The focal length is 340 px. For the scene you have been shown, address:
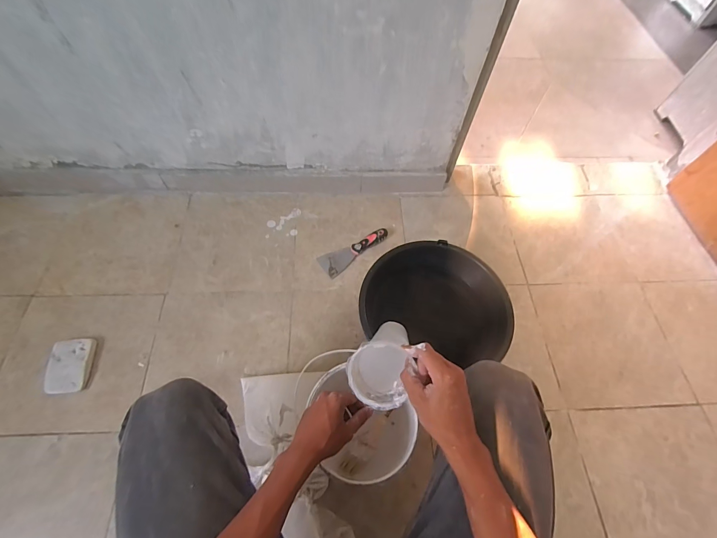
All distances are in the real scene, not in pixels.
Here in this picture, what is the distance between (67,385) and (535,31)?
6.451 ft

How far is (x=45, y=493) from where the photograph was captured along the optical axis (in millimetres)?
605

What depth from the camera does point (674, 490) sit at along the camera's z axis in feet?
2.113

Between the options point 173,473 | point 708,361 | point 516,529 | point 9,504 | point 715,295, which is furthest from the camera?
point 715,295

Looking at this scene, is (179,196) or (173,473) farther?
(179,196)

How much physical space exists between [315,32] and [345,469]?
0.803 meters

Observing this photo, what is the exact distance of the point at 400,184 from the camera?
3.093 ft

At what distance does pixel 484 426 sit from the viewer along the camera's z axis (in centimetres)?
44.2

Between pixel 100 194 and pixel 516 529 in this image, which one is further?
pixel 100 194

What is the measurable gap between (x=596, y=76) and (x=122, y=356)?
1.865 meters

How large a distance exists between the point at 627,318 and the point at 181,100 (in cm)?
111.6

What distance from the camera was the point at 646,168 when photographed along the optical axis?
105.2 cm

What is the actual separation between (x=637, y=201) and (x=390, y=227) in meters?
0.744

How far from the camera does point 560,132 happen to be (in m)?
1.188

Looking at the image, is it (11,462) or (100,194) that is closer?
(11,462)

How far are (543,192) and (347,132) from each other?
61.6 centimetres

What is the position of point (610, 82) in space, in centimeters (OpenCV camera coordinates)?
(100.2, -74.0, 134.7)

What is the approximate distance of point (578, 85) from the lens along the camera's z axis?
133.6 cm

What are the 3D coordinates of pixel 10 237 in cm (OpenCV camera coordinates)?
(-82.4, -7.4, 80.3)

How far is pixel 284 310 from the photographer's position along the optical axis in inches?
31.05

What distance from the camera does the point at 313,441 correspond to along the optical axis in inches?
17.38

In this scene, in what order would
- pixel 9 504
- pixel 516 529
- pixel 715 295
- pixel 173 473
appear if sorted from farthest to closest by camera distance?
pixel 715 295 → pixel 9 504 → pixel 173 473 → pixel 516 529

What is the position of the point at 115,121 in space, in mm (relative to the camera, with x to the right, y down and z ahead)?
(-527, -320, 736)
